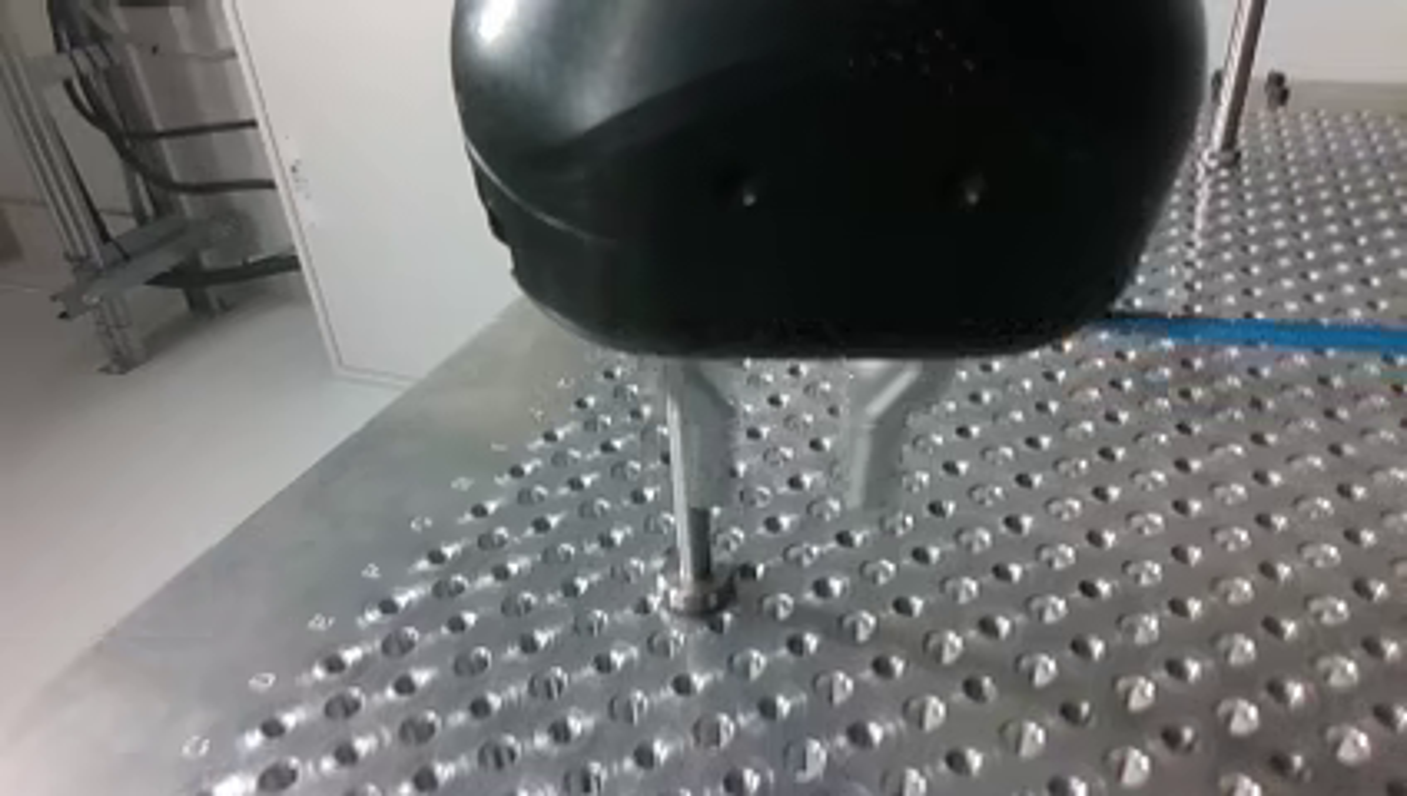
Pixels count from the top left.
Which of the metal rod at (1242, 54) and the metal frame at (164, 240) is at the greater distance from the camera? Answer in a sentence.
Depth comparison of the metal rod at (1242, 54) and the metal frame at (164, 240): the farther is the metal frame.

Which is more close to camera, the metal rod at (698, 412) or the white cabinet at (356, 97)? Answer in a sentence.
Of the metal rod at (698, 412) and the white cabinet at (356, 97), the camera is closer to the metal rod.

